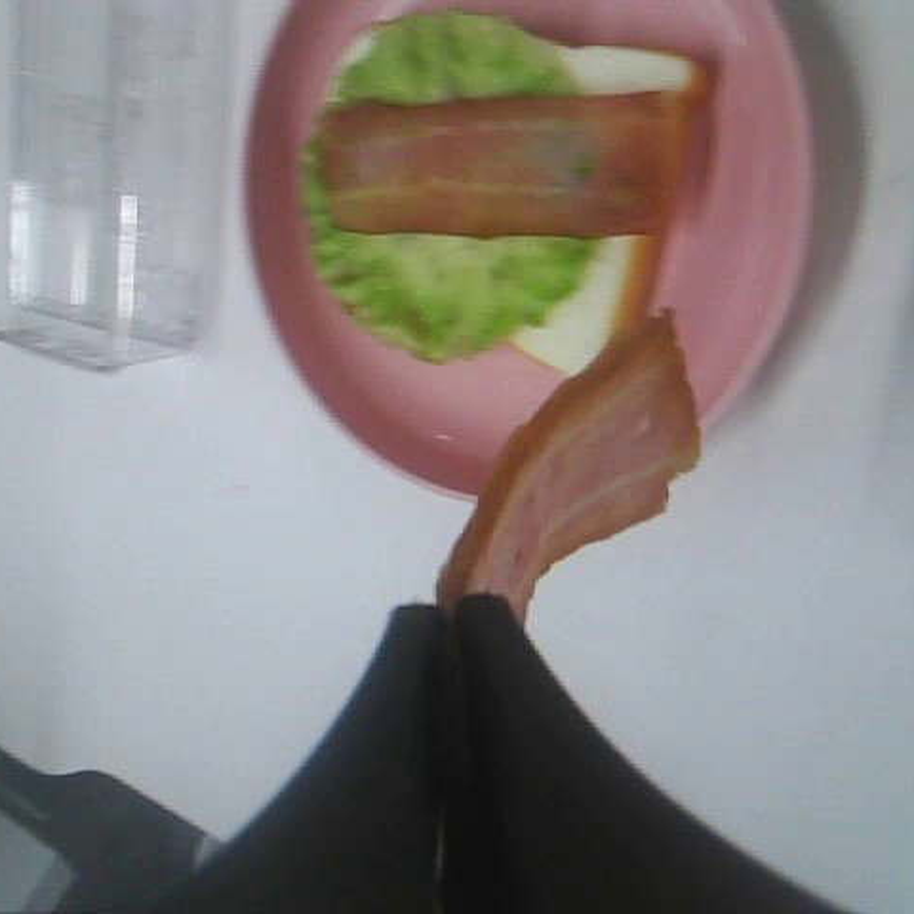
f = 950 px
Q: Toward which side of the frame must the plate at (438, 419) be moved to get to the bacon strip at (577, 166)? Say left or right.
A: right
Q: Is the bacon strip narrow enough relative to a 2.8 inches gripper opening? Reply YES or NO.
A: YES
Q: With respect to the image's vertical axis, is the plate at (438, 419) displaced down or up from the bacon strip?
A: down
